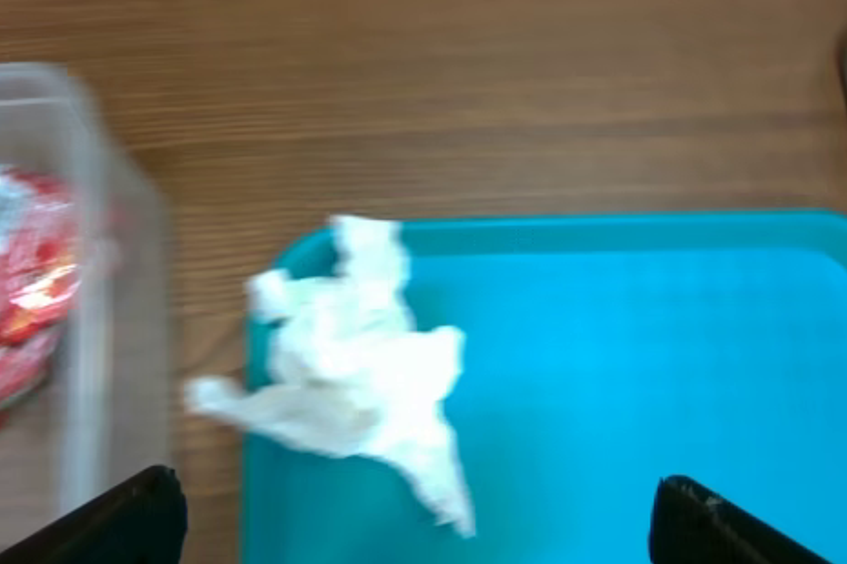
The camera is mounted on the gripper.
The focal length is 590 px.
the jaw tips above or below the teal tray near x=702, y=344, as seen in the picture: Below.
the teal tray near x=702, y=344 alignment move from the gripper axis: Right 0.133m, down 0.072m.
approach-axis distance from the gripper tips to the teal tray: 0.165m.
